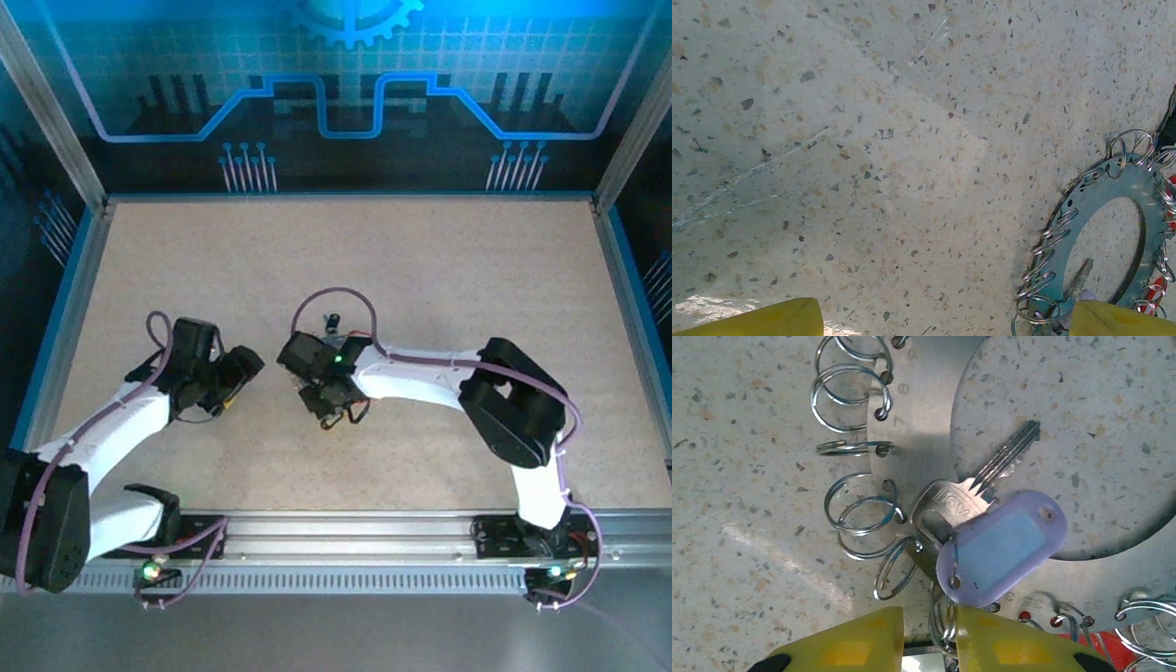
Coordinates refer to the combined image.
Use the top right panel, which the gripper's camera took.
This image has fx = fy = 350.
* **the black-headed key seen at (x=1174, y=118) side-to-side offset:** Right: 14.9 cm.
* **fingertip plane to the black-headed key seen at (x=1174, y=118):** 15.7 cm.
